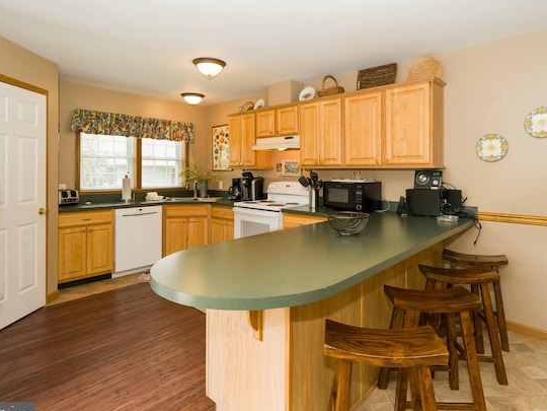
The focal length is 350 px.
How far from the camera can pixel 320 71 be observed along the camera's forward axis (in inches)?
154

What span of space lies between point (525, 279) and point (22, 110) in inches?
183

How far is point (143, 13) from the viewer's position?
2.63 meters

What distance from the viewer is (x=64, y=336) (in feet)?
9.62

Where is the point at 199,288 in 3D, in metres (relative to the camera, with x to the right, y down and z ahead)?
(-0.25, 0.28, 1.17)

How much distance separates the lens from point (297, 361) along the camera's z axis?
148cm

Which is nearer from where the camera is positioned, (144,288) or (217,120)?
(144,288)

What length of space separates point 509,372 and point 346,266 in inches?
68.8

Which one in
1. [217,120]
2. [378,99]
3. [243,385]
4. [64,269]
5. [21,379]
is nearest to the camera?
[243,385]

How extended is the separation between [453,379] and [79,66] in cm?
452

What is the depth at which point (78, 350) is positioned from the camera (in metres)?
2.69

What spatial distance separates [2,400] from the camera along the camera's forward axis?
211 centimetres

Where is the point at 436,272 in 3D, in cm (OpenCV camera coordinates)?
(108, 44, 226)

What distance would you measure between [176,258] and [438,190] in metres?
2.49

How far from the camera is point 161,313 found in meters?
3.43

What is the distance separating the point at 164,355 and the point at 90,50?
287cm

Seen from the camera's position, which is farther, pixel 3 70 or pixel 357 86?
pixel 357 86

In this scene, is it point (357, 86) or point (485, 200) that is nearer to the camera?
point (485, 200)

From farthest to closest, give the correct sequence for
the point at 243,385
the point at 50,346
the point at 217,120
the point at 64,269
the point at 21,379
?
the point at 217,120 > the point at 64,269 > the point at 50,346 > the point at 21,379 > the point at 243,385

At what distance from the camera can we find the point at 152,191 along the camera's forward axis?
5.41m

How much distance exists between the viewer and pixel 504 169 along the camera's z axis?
2928 mm

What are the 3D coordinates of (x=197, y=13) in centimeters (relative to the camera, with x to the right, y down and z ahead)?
(-56, -140, 260)

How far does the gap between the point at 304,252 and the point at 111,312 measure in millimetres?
2538
